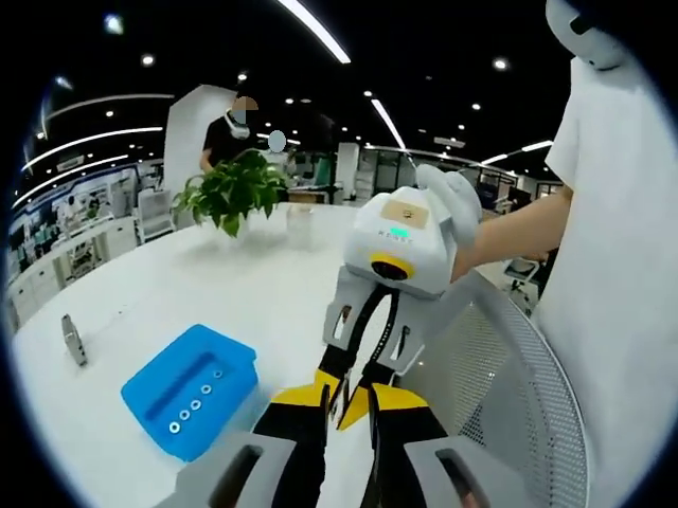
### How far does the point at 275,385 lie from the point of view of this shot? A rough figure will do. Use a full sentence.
The photo places the point at 275,385 at a depth of 25 cm.

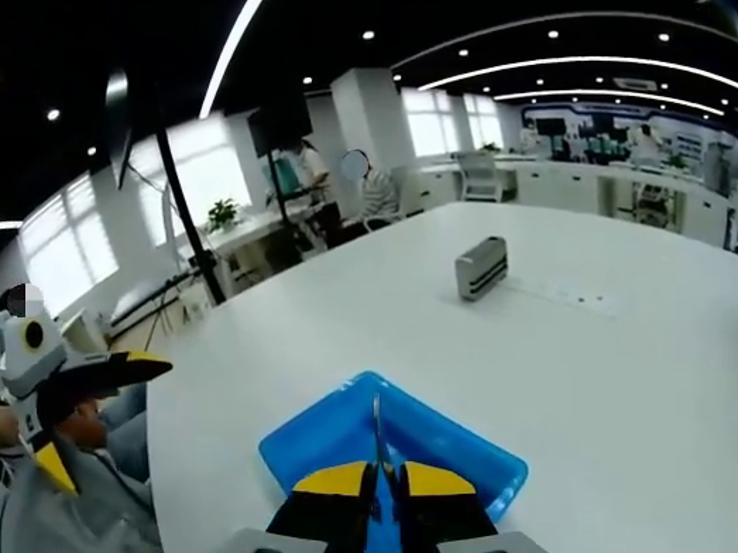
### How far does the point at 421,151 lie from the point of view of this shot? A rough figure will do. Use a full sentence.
The photo places the point at 421,151 at a depth of 510 cm.

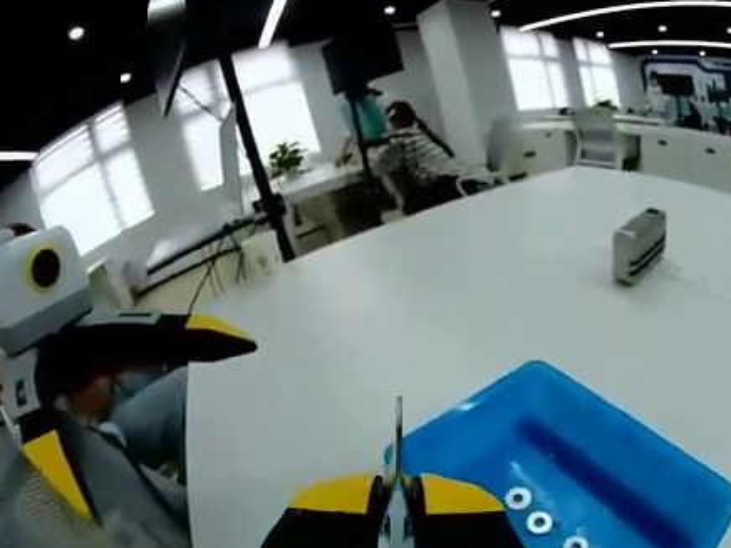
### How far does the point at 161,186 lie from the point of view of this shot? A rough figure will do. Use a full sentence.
The photo places the point at 161,186 at a depth of 366 cm.

